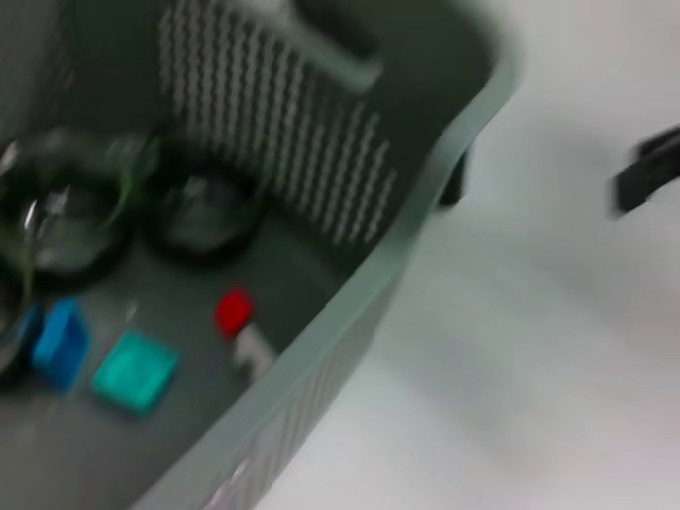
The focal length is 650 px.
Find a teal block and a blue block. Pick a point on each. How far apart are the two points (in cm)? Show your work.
Teal block: at (138, 367), depth ≈ 33.8 cm
Blue block: at (60, 351), depth ≈ 32.1 cm
Difference in the image plane ≈ 3.5 cm
Depth difference = 33.8 − 32.1 = 1.7 cm
Distance = √(difference in the image plane² + depth difference²) = √(3.5² + 1.7²) = 3.9 cm
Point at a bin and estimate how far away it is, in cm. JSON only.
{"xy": [353, 101], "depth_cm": 32.4}
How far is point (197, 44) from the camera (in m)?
0.370
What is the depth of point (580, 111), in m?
0.540
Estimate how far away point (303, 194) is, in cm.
39.1
